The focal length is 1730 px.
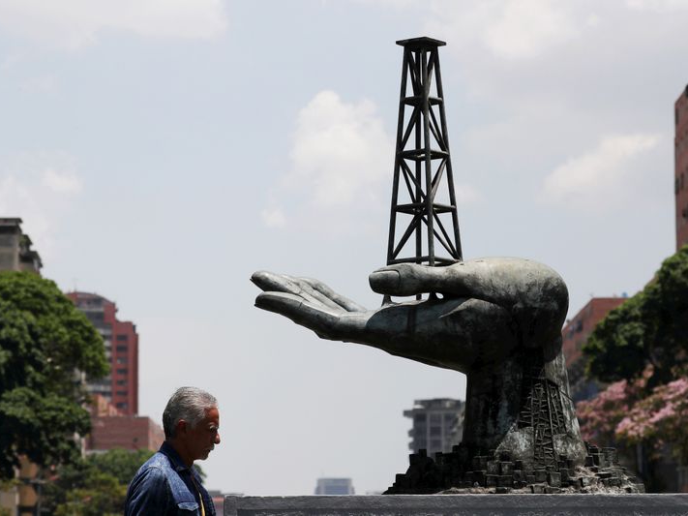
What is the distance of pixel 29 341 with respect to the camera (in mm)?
59219

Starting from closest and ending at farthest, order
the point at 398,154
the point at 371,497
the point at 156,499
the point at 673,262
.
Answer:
1. the point at 156,499
2. the point at 371,497
3. the point at 398,154
4. the point at 673,262

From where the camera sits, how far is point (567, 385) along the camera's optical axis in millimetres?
16044

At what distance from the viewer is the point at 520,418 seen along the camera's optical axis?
51.1ft

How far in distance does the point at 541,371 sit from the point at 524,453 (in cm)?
83

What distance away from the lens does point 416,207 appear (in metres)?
24.0

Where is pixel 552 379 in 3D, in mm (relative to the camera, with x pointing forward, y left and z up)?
(15761, -1890, -1099)

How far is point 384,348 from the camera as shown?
15823 millimetres

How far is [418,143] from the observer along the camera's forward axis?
78.7 ft

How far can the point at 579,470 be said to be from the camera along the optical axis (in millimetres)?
15333

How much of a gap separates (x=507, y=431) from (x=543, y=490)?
76cm

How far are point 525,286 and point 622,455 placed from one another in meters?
63.7

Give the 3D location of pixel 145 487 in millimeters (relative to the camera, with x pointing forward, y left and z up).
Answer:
(8190, 938, -1084)

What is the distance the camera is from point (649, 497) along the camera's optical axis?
14398 mm

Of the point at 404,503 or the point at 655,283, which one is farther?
the point at 655,283

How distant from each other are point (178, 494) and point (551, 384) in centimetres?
801

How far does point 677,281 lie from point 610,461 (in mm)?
44843

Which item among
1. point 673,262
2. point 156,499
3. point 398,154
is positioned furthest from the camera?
point 673,262

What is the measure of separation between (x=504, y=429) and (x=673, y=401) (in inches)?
1610

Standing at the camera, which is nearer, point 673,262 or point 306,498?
point 306,498

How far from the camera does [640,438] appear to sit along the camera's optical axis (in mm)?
57152

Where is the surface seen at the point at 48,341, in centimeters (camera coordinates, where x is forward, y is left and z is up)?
(6868, 1170, -330)

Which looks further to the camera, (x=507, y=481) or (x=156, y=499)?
(x=507, y=481)
